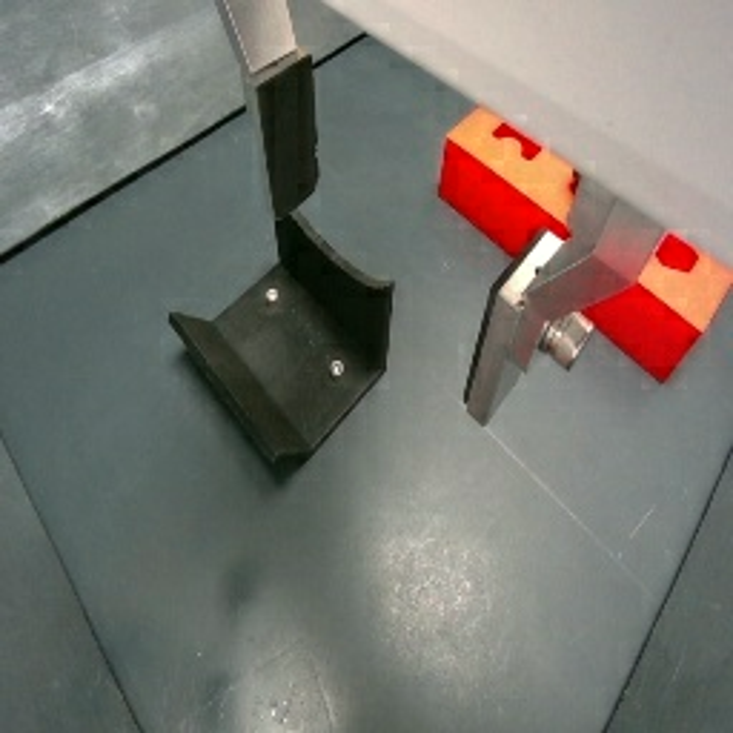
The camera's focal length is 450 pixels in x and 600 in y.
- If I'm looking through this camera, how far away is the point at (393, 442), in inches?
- 12.5 inches.
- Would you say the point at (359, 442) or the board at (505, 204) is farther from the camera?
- The board at (505, 204).
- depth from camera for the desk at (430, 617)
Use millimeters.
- 268 millimeters.
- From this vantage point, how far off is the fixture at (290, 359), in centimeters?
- 33.9 centimeters.
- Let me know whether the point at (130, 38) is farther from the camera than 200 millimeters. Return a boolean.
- True
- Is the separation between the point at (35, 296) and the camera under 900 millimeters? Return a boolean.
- True
